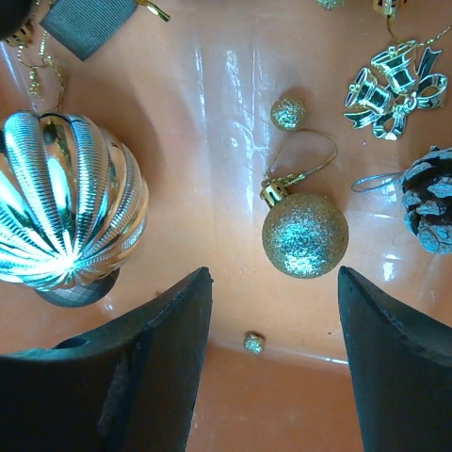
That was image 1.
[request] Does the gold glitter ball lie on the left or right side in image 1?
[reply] right
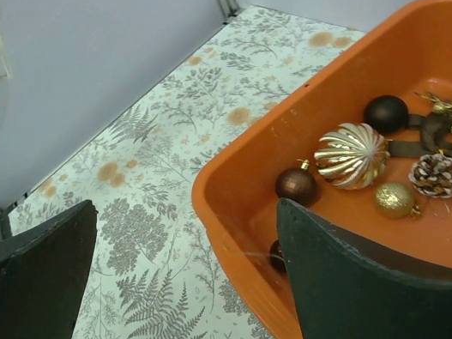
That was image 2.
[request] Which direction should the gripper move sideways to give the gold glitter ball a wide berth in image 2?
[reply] left
